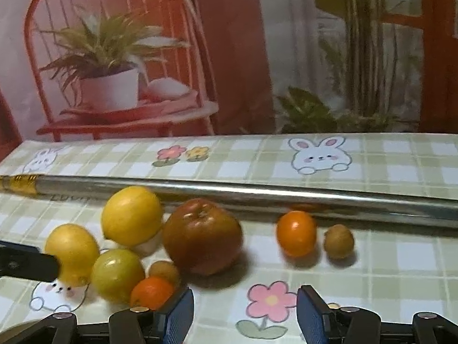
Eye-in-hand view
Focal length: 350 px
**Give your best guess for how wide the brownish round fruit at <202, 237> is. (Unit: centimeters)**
6.4

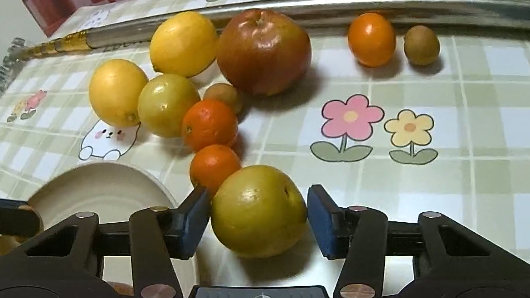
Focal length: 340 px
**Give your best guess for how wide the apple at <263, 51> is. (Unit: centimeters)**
6.6

